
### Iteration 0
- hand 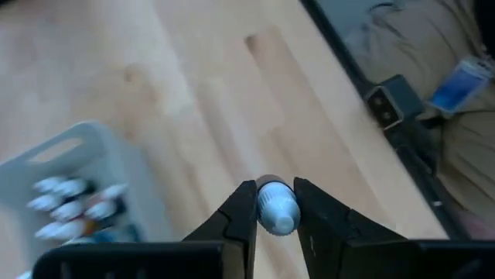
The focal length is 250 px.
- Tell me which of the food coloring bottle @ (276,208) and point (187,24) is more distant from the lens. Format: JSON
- {"value": "point (187,24)"}
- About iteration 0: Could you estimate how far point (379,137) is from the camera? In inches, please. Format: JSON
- {"value_in": 11.6}

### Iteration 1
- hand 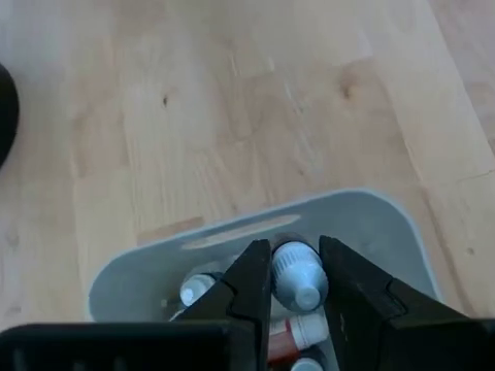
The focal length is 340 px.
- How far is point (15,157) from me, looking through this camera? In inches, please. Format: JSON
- {"value_in": 10.4}
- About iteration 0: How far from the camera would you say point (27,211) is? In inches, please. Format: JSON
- {"value_in": 10.4}
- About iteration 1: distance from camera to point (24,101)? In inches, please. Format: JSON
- {"value_in": 10.8}
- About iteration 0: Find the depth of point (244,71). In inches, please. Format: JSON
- {"value_in": 13.0}
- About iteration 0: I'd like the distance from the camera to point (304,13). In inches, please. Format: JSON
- {"value_in": 13.3}
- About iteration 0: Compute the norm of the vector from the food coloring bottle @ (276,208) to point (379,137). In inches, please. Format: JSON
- {"value_in": 10.0}
